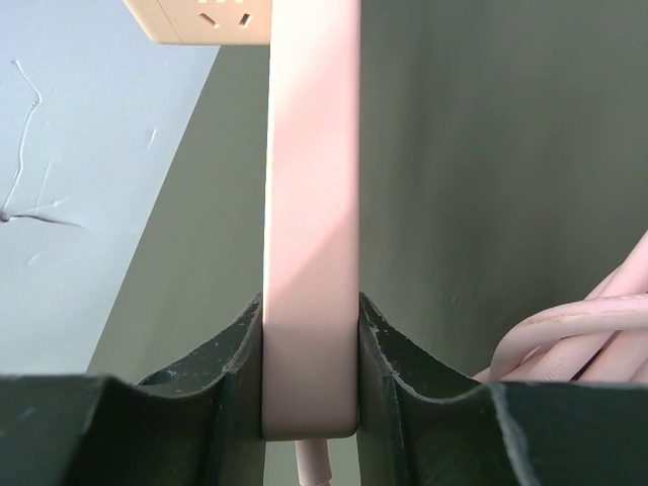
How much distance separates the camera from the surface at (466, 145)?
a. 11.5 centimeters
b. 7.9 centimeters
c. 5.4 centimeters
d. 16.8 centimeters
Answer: d
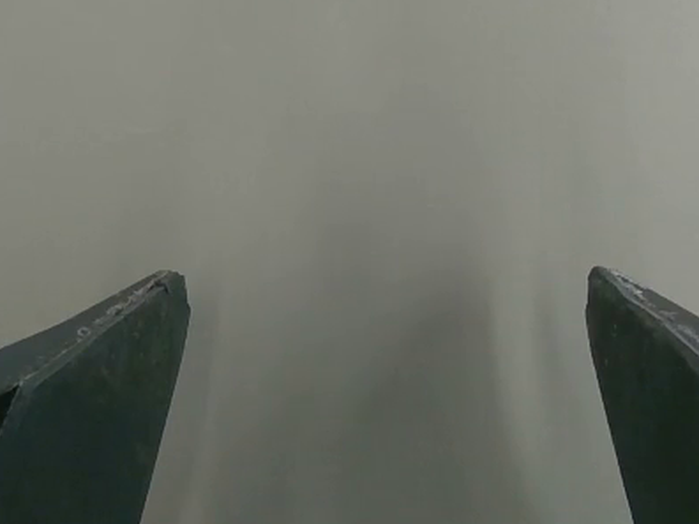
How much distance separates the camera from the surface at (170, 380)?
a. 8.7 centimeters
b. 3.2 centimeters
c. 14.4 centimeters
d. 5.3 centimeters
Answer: c
